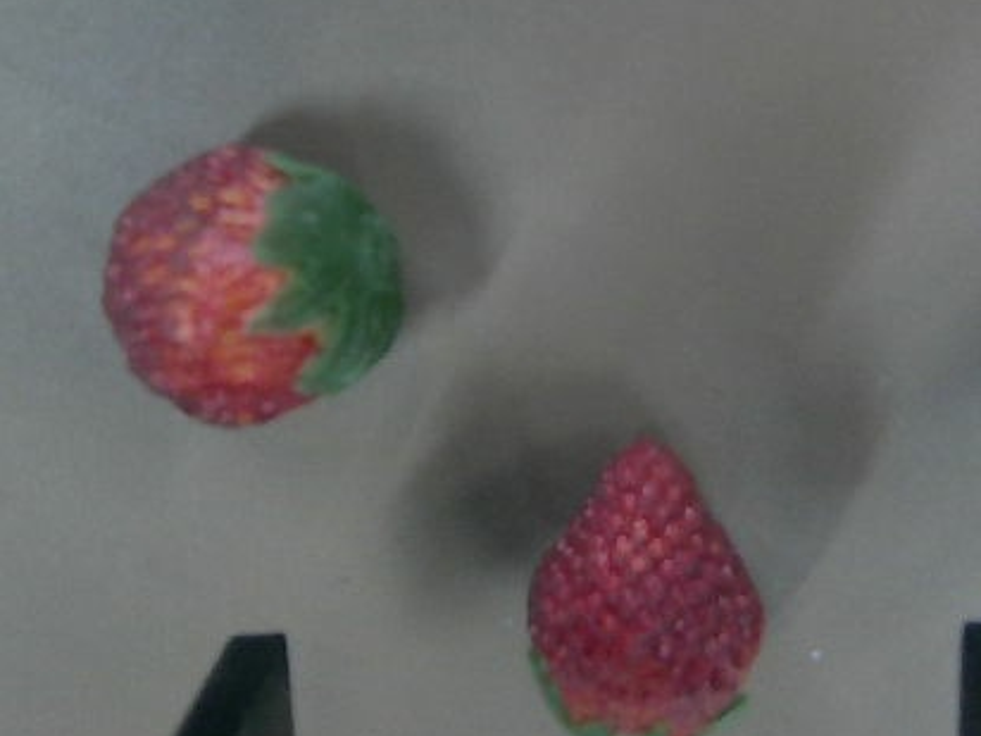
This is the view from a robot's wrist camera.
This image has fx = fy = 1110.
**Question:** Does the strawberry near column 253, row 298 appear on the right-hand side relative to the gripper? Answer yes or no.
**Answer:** no

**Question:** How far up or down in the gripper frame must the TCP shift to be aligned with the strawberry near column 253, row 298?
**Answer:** 58 mm up.

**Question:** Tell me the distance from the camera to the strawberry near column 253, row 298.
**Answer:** Looks like 116 mm.

